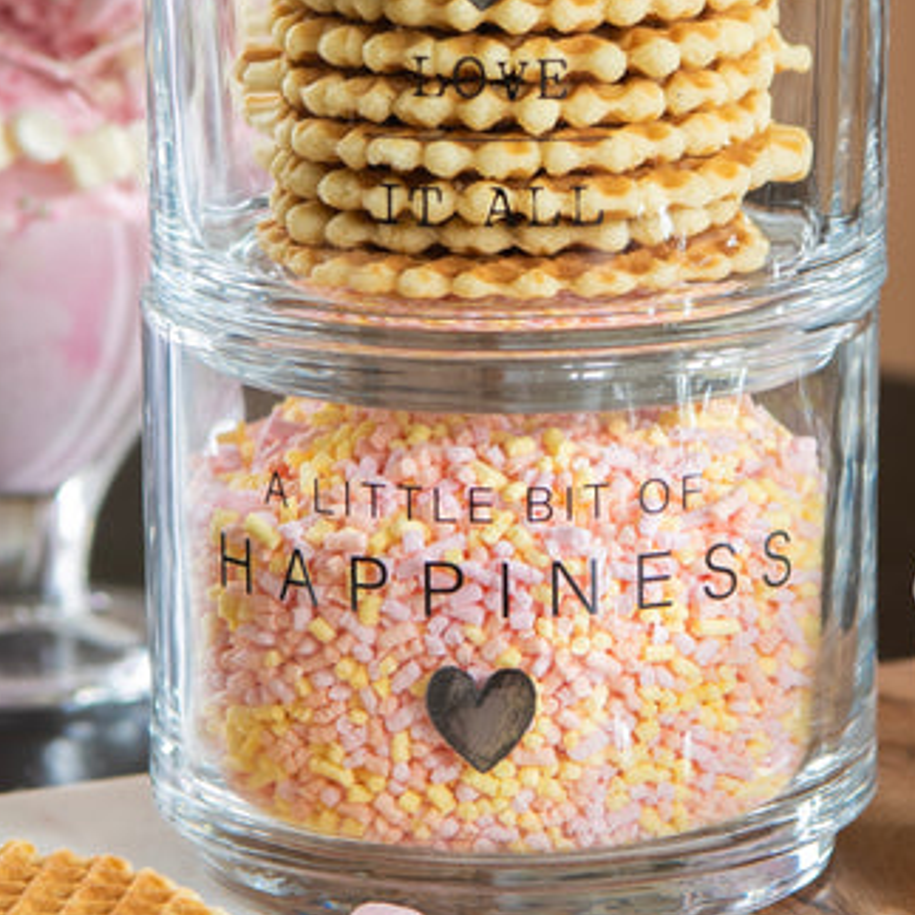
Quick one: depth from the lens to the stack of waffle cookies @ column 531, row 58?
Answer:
77.9 cm
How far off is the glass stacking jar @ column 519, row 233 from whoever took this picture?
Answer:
78.7 cm
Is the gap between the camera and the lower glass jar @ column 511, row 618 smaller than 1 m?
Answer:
Yes
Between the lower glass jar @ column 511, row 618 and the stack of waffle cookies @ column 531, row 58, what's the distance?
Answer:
9.0 cm
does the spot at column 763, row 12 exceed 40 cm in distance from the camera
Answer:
Yes
